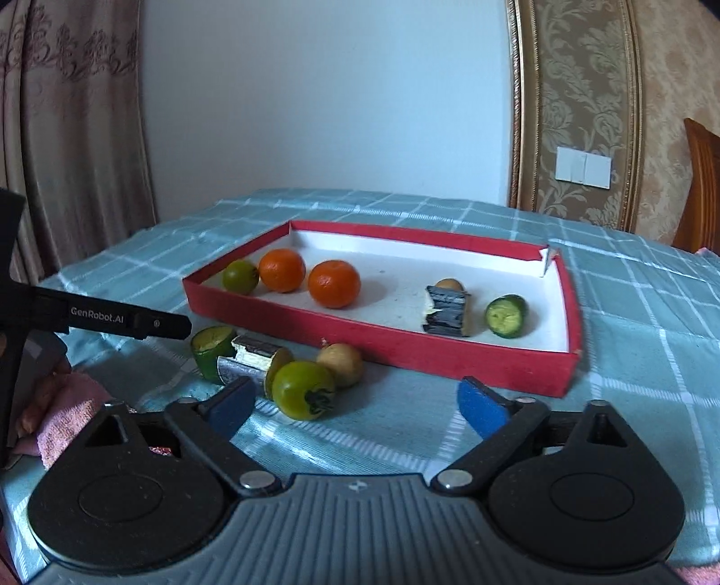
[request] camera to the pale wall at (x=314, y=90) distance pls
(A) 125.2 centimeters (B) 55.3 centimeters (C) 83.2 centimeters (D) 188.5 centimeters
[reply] C
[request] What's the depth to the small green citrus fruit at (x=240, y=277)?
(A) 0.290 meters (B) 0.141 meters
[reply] A
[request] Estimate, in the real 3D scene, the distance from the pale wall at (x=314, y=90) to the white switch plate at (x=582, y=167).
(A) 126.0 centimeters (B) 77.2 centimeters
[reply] B
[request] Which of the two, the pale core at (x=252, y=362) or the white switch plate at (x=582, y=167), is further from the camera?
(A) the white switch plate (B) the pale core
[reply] A
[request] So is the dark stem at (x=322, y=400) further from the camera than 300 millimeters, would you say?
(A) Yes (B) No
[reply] B
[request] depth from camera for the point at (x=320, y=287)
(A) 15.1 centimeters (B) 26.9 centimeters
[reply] B
